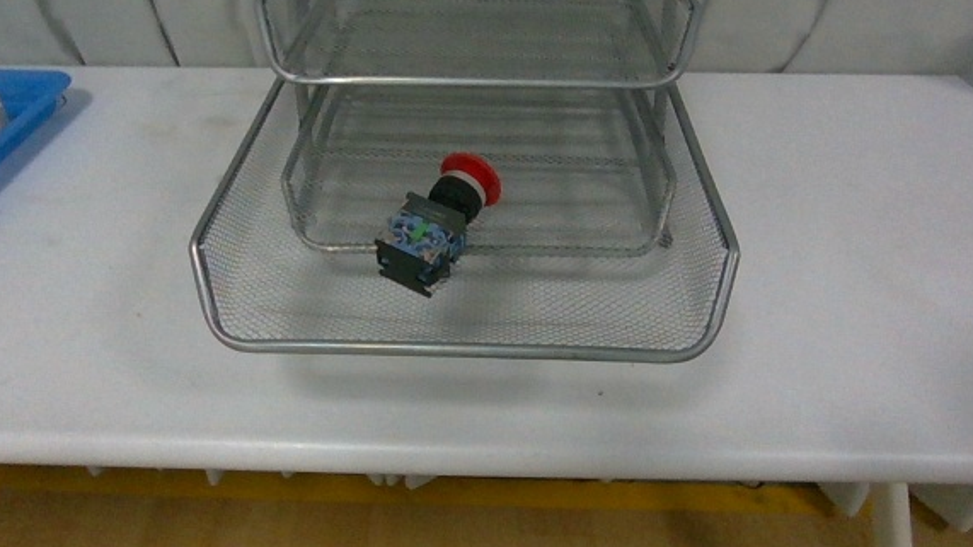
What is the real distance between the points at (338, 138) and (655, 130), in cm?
27.6
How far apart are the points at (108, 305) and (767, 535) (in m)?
1.092
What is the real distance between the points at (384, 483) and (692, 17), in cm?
95.5
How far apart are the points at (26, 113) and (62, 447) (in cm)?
37.7
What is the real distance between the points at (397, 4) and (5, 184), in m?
0.371
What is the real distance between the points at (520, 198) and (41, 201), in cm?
42.2
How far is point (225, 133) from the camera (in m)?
0.664
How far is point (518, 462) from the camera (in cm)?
37.4
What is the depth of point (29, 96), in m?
0.683
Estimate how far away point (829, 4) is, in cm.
68.5
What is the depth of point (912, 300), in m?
0.464
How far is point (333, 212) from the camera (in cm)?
55.2
